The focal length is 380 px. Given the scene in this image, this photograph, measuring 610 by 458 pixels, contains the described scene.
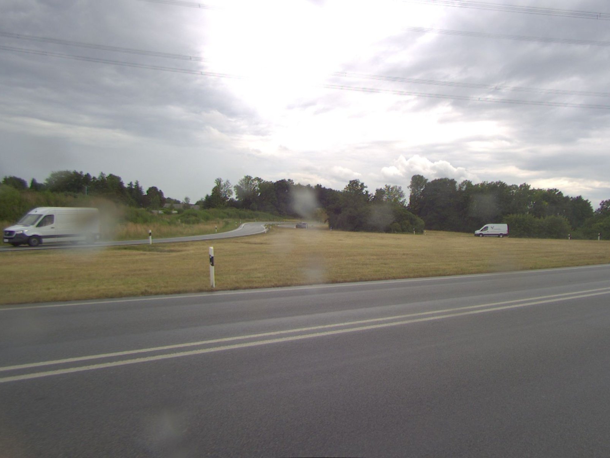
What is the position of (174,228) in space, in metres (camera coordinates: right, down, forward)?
(-17.01, -0.13, 50.03)

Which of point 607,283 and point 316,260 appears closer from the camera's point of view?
point 607,283

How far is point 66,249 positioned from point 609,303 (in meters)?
24.0

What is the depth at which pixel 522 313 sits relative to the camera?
22.5ft

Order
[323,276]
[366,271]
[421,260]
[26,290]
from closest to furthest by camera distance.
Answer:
[26,290]
[323,276]
[366,271]
[421,260]

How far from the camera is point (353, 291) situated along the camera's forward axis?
360 inches

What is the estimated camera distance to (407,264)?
16628mm

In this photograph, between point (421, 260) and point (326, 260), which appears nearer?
point (326, 260)

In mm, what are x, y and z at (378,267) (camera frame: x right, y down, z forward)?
(2996, 1502, 15132)

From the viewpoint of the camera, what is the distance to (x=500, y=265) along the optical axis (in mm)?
17163

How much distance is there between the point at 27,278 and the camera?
1096 cm

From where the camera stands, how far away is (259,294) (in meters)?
8.81

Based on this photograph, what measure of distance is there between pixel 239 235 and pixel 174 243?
38.7ft

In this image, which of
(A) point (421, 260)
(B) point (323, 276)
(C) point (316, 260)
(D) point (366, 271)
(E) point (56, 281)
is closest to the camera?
(E) point (56, 281)

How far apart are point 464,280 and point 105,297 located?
961 centimetres

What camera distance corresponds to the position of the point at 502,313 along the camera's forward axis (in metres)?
6.86

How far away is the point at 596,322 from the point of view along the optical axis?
6.17 m

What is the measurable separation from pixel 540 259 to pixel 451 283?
13.0 meters

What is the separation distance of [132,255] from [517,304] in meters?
16.7

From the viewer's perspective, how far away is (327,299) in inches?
315

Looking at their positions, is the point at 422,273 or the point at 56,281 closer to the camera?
the point at 56,281

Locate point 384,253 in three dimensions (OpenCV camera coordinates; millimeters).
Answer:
(4595, 1381, 21344)

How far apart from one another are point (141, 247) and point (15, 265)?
12186mm
